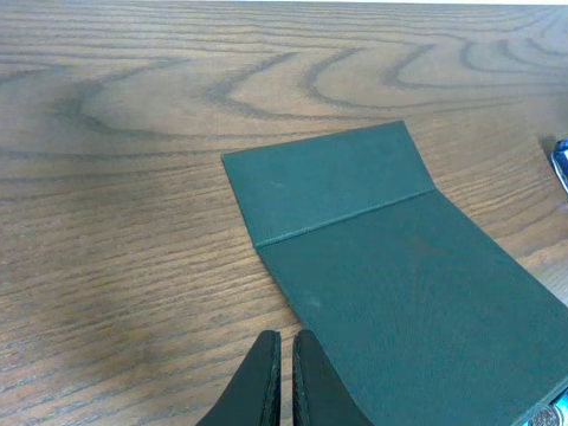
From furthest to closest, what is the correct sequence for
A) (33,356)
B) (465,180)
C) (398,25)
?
(398,25)
(465,180)
(33,356)

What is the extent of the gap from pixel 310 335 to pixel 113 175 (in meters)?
0.224

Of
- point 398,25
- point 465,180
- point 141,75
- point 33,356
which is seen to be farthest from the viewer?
point 398,25

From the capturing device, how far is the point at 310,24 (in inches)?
15.55

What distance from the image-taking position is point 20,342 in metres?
0.215

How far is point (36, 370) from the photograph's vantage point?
0.700 ft

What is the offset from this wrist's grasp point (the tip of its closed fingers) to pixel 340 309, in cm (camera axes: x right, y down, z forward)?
(3.9, 3.1, 16.5)

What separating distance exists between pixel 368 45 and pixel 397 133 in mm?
110

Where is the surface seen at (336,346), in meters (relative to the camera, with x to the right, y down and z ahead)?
(0.033, 0.084, 0.241)

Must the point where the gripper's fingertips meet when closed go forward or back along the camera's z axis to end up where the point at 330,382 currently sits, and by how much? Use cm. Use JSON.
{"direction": "back", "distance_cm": 2.9}

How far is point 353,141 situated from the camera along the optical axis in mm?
360

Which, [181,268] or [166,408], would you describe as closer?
[166,408]

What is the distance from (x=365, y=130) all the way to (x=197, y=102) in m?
0.160

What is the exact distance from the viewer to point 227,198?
0.294 meters

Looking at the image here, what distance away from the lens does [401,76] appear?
42.2cm

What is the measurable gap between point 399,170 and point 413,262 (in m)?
0.104

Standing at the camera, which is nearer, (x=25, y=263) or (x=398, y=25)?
(x=25, y=263)

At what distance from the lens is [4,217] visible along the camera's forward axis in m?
0.233

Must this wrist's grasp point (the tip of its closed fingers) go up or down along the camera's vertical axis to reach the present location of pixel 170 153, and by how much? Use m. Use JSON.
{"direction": "up", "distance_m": 0.079}

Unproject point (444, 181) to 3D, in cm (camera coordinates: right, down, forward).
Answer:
(16.3, -3.2, 38.9)

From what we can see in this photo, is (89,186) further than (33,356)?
Yes

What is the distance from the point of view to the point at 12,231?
232mm

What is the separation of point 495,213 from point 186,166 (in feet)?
1.041

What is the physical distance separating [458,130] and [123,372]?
0.397 meters

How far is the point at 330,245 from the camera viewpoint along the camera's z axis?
0.300 meters

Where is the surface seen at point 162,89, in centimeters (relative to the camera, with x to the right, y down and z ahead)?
(-9.6, -9.8, 30.4)

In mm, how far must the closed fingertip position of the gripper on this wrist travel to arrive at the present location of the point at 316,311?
166
